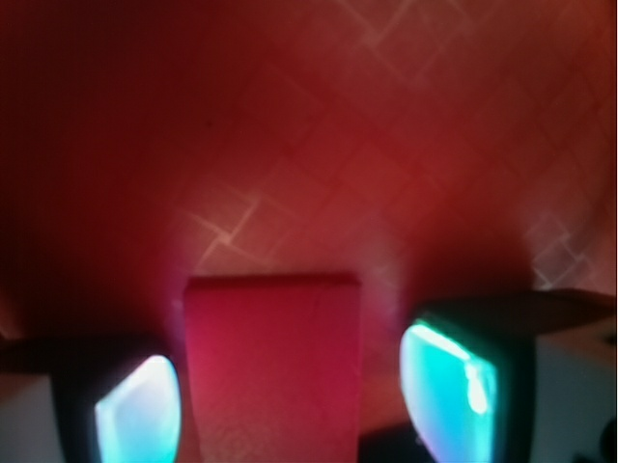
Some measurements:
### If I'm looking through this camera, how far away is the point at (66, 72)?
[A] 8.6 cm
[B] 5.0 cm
B

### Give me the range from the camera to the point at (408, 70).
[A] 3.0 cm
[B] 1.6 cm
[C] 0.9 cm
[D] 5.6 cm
D

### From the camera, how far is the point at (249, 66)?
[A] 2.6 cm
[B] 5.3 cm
B

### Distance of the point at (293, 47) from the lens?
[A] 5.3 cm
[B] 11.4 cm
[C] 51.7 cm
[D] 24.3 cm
A

